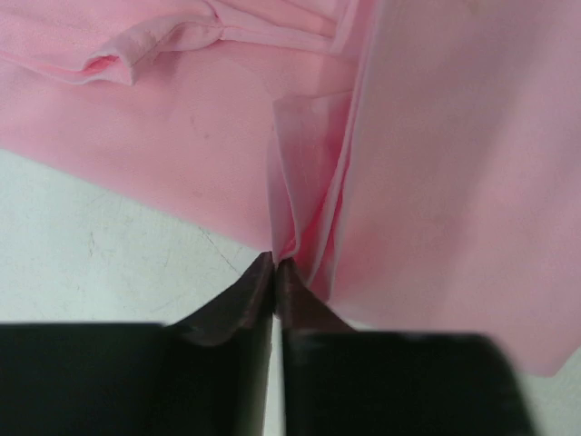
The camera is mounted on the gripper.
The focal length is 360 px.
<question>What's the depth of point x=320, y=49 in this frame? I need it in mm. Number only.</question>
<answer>152</answer>
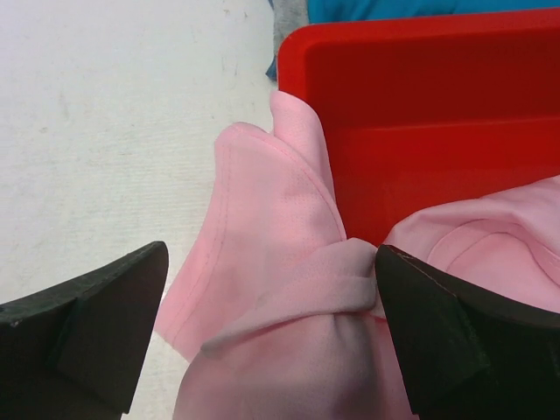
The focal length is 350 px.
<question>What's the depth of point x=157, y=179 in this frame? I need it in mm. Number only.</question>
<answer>235</answer>
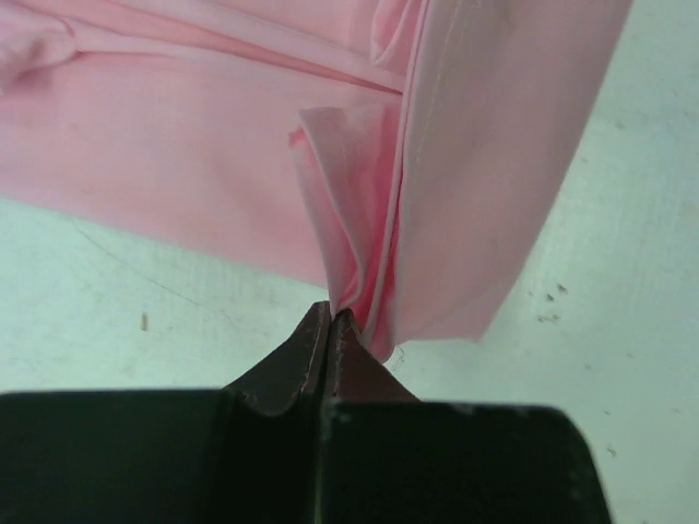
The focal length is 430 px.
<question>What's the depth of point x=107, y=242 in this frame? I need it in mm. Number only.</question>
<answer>250</answer>
